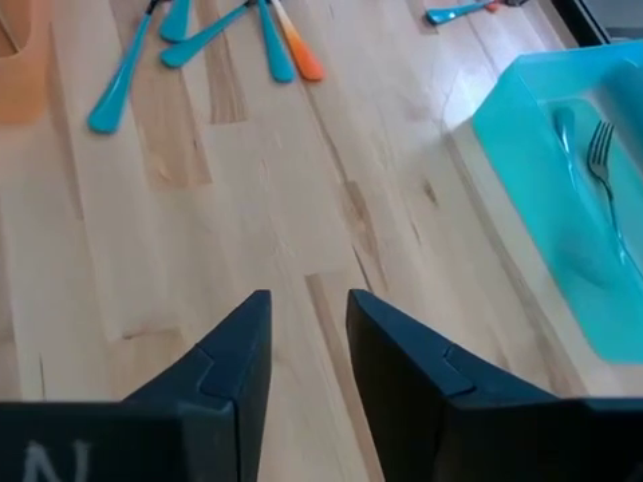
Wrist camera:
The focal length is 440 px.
[INFO] larger camera distance point [210, 287] or point [624, 316]: point [624, 316]
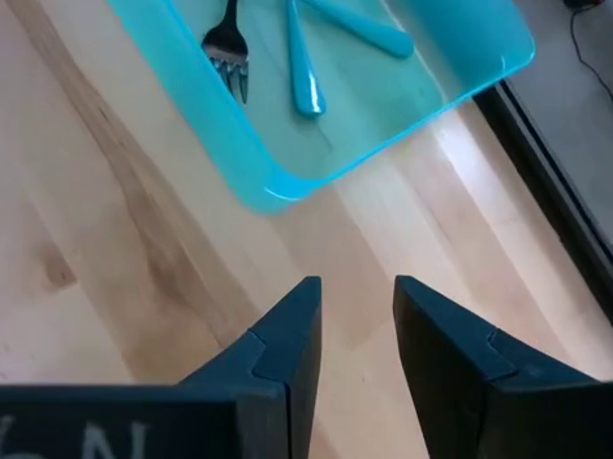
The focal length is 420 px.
[INFO] larger camera distance point [345, 107] or point [266, 241]: point [345, 107]
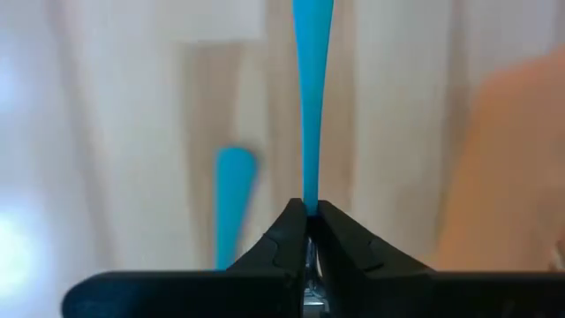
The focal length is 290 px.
[INFO] larger camera distance point [328, 304] or point [38, 254]: point [38, 254]
